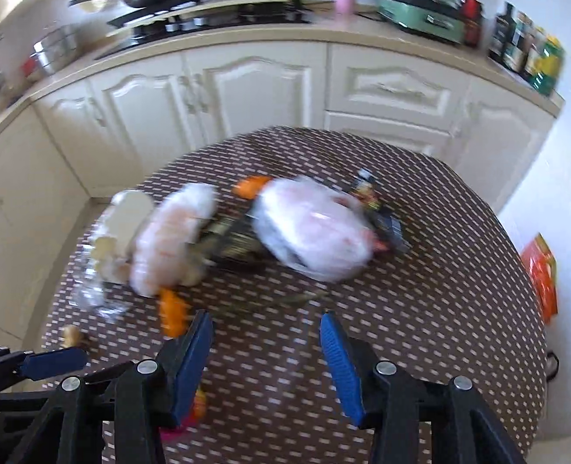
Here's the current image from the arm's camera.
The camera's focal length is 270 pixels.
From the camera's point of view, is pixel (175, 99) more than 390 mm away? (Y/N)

Y

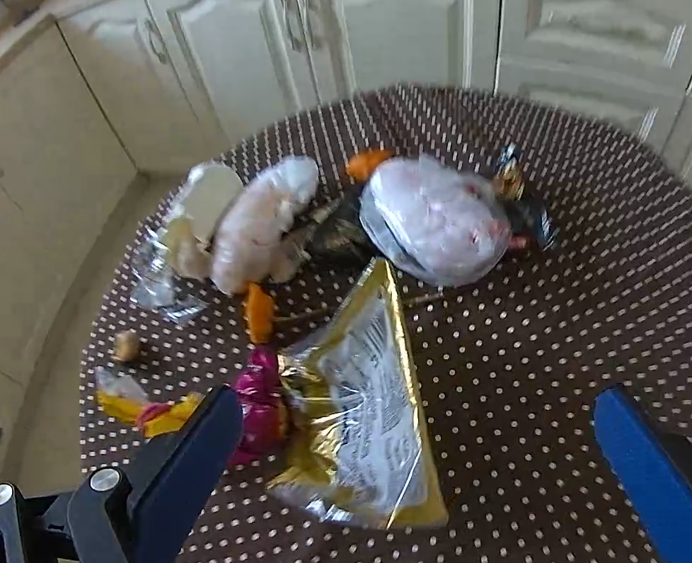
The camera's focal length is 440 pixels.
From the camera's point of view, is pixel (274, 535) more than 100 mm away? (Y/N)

Y

